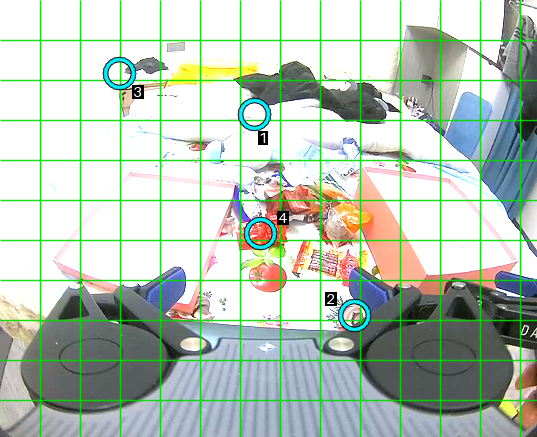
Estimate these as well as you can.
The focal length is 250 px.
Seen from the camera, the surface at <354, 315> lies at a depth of 38.7 cm.
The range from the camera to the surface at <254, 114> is 88.7 cm.
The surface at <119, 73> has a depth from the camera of 151.0 cm.
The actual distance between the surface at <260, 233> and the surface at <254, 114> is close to 56.0 cm.
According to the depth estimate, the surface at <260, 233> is 49.9 cm from the camera.
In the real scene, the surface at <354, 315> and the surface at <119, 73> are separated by 214.7 cm, point to point.
